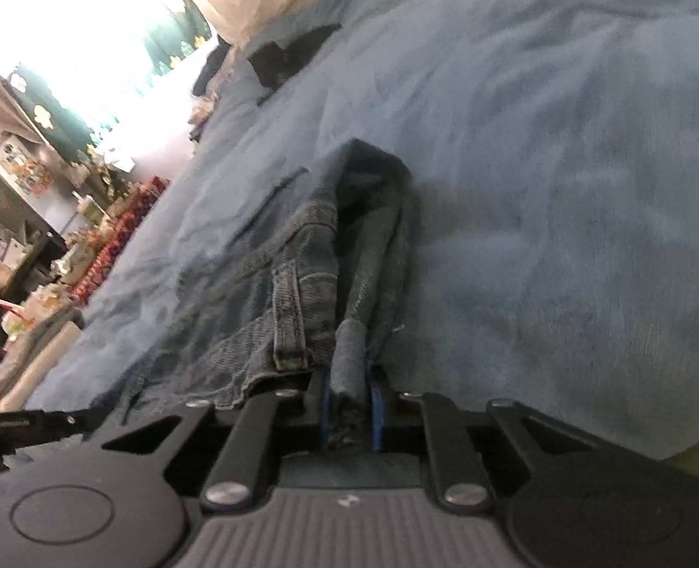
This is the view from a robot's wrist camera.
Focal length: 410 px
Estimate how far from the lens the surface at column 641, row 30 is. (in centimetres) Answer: 17.3 centimetres
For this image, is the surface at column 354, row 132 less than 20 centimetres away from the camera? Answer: no
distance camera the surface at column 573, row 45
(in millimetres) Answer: 199 millimetres
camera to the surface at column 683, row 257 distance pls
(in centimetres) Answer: 10.3 centimetres
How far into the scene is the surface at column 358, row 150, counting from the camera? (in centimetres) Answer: 21.2 centimetres
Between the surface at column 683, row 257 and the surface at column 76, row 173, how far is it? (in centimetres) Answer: 313.7 centimetres
